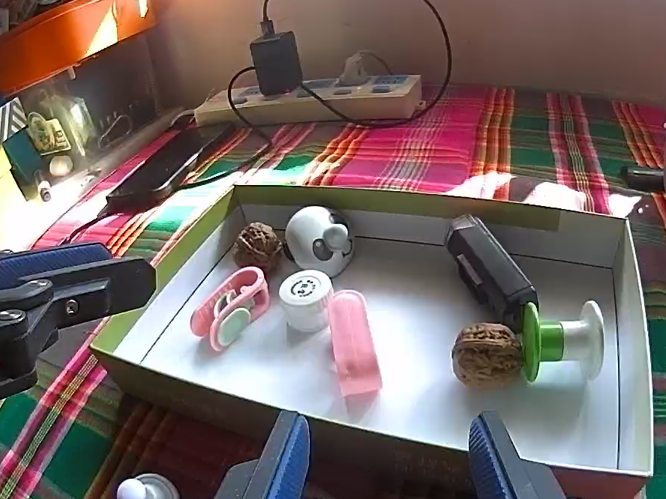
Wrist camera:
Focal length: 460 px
1. In the camera view, does sliding the white bottle cap at pixel column 306, row 291 toward the walnut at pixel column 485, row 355 mean moving it left or right?
Right.
2. If this photo were rotated 180 degrees, would the walnut end up left of centre?
Yes.
